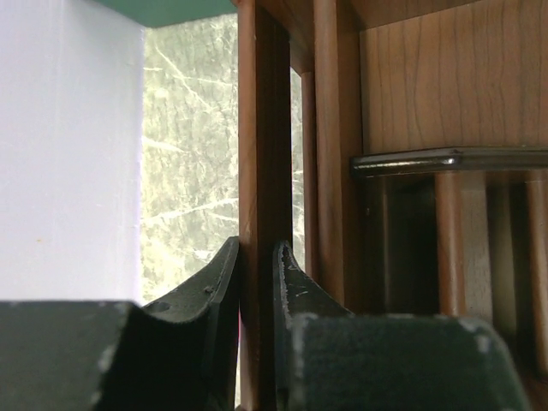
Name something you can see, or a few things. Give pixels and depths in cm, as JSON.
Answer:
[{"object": "dark metal pen", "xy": [449, 159], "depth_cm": 12.4}]

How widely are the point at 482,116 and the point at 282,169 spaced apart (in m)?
0.089

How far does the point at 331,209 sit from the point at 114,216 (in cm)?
29.0

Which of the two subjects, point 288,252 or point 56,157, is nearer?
point 288,252

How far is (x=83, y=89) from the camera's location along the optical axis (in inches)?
12.82

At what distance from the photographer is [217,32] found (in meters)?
0.328

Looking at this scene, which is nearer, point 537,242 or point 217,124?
point 537,242

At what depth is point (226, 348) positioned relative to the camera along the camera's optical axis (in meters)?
0.087

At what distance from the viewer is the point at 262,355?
122mm

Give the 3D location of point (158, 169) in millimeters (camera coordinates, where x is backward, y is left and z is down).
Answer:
(-360, 122, -41)

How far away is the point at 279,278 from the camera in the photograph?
98 mm

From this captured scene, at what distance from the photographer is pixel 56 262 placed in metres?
0.302

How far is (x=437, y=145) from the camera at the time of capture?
5.81 inches

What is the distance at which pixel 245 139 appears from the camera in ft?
0.426

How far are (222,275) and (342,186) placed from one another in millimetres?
60

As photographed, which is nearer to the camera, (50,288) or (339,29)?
(339,29)

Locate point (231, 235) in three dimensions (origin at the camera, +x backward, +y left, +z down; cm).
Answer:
(-30.9, 3.8, 2.5)

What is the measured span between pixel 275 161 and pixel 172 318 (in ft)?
0.290
